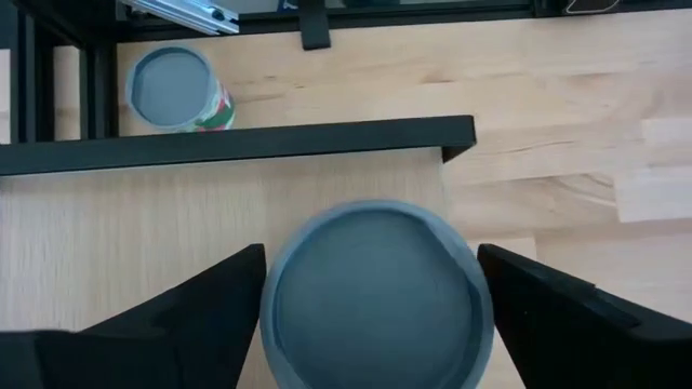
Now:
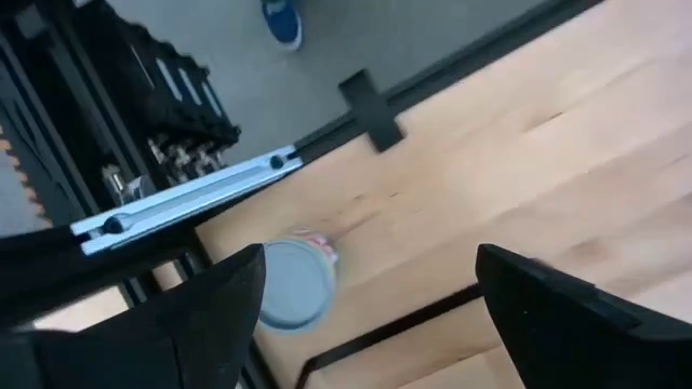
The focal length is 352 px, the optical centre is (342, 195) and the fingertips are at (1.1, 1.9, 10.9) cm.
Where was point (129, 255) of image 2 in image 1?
out of view
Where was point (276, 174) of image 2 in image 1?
[214, 23]
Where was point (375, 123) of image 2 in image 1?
[310, 28]
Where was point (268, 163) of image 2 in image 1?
[211, 11]
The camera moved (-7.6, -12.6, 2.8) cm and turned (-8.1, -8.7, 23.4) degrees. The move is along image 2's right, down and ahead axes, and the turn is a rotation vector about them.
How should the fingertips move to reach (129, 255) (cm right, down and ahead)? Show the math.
In image 1: out of view, so can't triangulate
Depth by eye ≈ 22.3 cm
Right of the camera ≈ -13.7 cm
Down from the camera ≈ 3.8 cm
Offset = (right, down, depth) − fingertips = (-13.7, 3.8, 22.3) − (1.1, 1.9, 10.9) = (-14.8, 1.9, 11.4) cm
Between the fingers? no
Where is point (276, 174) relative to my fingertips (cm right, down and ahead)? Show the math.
In image 1: (214, 23)
Lens distortion: small
With the camera's turn undone = (214, 23) rotated by (8.1, 8.7, -23.4) degrees = (197, 28)
Shift in y = 28 − 174 = -146 px
Pixels from centre = 28 − 195 = -167 px
Depth = (focal length × move down − pixels from centre × move ahead) / shift = (352 × (-12.6) − (-167) × 2.8) / (-146) = (-4435.2 − (-467.6)) / (-146) = -3967.6 / (-146) = 27.2 cm
Right of the camera = (x − centre x) × depth / focal length = (276 − 342) × 27.2 / 352 = -5.1 cm
Down from the camera = (y − centre y) × depth / focal length = (174 − 195) × 27.2 / 352 = -1.6 cm
Offset = (right, down, depth) − fingertips = (-5.1, -1.6, 27.2) − (1.1, 1.9, 10.9) = (-6.2, -3.5, 16.3) cm
Between the fingers? no
